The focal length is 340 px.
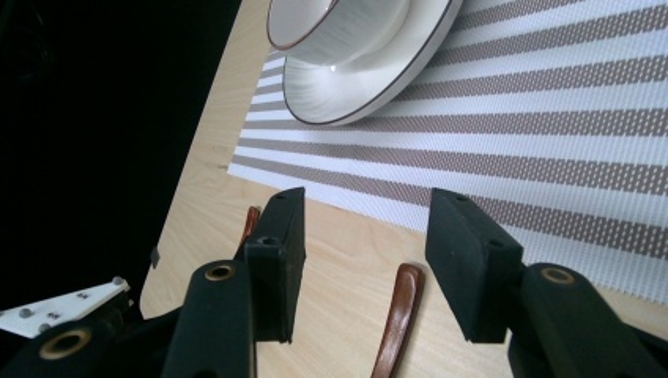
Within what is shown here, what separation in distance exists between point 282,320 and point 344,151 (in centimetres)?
20.0

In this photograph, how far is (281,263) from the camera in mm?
73

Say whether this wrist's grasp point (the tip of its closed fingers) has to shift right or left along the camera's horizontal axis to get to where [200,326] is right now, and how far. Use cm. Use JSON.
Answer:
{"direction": "left", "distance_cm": 3.0}

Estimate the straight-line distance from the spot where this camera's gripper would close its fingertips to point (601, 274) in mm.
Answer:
99

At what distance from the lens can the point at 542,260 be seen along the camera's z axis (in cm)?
14.5

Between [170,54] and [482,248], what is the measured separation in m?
1.21

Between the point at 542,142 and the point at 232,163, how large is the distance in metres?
0.35

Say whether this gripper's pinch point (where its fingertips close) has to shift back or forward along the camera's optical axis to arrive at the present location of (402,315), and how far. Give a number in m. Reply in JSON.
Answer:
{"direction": "forward", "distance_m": 0.071}

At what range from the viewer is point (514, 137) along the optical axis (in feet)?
0.56

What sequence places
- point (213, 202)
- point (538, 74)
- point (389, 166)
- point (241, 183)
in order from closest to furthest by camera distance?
point (538, 74) → point (389, 166) → point (241, 183) → point (213, 202)

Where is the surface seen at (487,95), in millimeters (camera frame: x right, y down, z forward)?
(84, -51, 186)

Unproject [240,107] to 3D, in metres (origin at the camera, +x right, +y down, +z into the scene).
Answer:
(-0.125, -0.108, 0.459)

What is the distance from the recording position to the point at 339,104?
262mm

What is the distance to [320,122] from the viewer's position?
0.24 m

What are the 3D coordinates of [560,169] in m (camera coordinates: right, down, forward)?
(0.100, -0.009, 0.150)

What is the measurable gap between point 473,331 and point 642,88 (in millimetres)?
130

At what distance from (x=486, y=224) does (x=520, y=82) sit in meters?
0.13

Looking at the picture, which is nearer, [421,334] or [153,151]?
[421,334]

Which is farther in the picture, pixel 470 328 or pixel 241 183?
pixel 241 183

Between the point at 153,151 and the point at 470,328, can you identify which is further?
the point at 153,151

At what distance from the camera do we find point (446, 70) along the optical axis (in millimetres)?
213

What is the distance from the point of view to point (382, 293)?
0.670ft

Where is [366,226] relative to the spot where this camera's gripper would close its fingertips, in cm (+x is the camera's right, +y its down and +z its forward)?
(1.3, 1.8, 11.6)

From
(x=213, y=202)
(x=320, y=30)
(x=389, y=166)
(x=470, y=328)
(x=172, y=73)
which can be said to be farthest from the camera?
(x=172, y=73)

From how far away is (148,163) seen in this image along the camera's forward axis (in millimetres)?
1081

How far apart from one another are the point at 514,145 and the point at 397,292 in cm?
9.7

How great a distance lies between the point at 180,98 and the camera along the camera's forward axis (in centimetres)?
110.9
